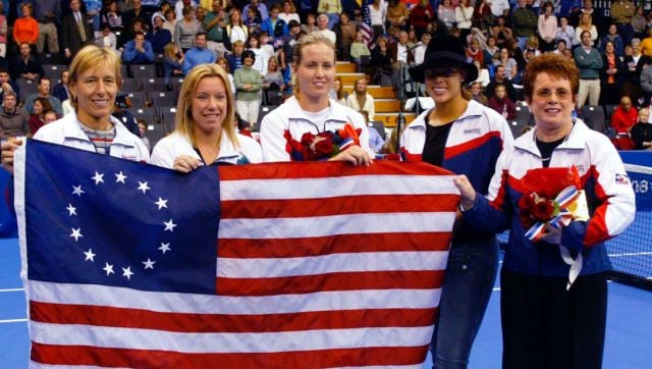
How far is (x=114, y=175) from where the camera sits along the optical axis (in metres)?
4.28

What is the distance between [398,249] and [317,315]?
508 mm

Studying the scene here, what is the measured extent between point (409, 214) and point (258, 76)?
12.8 m

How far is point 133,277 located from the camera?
14.0 feet

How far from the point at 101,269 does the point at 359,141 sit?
4.54 feet

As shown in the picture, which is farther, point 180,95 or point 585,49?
point 585,49

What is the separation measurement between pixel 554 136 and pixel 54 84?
13.3 meters

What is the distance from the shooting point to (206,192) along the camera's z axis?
14.2 ft

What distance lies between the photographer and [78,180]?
423 cm

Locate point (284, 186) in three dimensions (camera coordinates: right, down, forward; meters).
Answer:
(-0.20, 0.01, 4.39)

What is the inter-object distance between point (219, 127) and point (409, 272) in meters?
1.15

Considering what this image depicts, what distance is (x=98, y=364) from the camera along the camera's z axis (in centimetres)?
420

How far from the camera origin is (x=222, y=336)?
4.33 meters

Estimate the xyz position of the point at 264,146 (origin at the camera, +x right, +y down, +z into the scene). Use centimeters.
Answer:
(-31, -19, 460)

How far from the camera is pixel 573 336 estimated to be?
13.4 feet

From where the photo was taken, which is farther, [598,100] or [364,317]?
[598,100]

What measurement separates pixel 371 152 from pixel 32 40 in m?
14.0

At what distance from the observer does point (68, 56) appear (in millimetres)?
17266

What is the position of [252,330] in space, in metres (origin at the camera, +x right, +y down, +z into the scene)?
(-0.35, 0.70, 4.36)

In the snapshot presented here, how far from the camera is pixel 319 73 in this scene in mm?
4484
